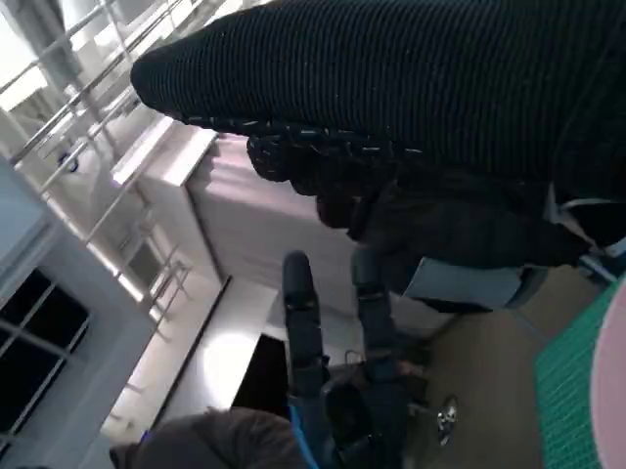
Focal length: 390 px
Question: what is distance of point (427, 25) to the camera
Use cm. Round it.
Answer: 6cm

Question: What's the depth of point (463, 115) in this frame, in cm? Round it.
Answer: 6cm

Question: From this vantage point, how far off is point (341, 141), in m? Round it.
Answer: 0.07m

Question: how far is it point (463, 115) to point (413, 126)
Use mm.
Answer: 8mm

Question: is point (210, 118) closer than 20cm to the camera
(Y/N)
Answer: Y

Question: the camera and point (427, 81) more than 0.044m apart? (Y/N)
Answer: Y

